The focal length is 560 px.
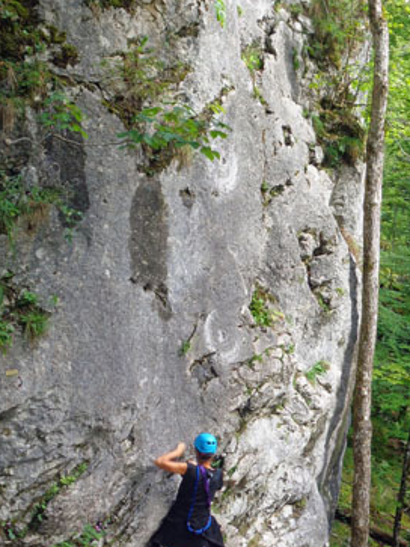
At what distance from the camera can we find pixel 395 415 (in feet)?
59.7

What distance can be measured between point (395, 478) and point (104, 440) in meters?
9.31

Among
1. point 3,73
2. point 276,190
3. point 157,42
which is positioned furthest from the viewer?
point 276,190

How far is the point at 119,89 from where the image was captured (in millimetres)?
6195

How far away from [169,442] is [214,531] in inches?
43.1

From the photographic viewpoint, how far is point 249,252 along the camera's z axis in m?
7.82

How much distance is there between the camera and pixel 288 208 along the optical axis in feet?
28.9

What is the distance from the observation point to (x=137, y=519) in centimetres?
593

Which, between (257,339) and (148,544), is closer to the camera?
(148,544)

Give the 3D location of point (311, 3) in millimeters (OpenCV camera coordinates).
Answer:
(1951, -4932, 10512)

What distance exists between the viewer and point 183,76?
684cm

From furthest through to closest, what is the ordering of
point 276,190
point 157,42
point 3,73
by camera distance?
1. point 276,190
2. point 157,42
3. point 3,73

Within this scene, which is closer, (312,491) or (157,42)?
(157,42)

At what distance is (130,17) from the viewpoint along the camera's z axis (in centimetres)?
642

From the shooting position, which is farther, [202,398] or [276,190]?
[276,190]

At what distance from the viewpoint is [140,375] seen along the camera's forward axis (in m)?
6.02

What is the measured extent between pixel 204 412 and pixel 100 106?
3.70 m

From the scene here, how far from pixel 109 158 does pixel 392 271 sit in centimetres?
941

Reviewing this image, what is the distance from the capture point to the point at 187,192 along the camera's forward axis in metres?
6.78

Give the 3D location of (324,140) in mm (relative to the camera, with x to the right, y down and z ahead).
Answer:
(2157, -2371, 10198)

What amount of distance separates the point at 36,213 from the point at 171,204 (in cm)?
165

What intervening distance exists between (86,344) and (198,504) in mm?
2116

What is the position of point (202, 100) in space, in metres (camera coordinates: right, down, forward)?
(-0.03, -2.14, 7.07)
